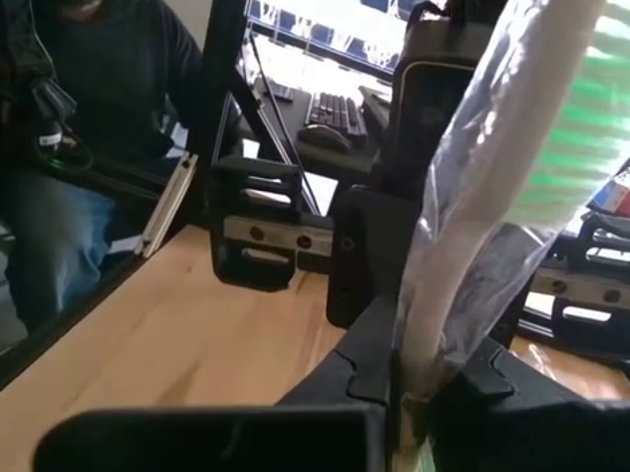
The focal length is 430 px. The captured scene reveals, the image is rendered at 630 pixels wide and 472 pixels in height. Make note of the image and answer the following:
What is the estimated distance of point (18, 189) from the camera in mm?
1076

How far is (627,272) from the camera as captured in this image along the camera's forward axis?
15.1cm

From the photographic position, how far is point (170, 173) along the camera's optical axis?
0.705 m

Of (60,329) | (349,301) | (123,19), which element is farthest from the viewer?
(123,19)

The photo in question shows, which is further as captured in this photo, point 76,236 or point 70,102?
point 76,236

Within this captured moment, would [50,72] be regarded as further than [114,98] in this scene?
No

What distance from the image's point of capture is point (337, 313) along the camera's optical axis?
0.167 m

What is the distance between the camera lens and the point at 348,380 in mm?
63

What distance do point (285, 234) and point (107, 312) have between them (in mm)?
353

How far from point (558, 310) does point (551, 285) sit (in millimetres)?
19

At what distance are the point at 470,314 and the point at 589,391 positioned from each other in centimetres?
64.5

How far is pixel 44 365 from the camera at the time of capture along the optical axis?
39.0 centimetres

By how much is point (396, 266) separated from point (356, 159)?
0.820 m

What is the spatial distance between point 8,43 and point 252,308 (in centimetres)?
44.2

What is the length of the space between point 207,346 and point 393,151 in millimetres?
351

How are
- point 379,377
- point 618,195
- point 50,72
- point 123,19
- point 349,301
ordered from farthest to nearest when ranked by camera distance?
point 618,195
point 123,19
point 50,72
point 349,301
point 379,377

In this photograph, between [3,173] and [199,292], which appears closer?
[199,292]

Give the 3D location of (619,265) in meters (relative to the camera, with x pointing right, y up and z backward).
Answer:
(0.117, -0.011, -0.152)

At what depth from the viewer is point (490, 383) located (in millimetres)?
60

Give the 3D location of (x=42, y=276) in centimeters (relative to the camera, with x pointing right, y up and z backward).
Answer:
(-63.2, -9.4, -108.4)

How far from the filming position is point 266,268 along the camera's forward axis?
0.191 meters

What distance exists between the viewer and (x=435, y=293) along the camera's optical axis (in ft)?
0.223

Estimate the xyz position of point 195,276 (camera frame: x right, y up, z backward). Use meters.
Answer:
(-0.143, -0.049, -0.549)
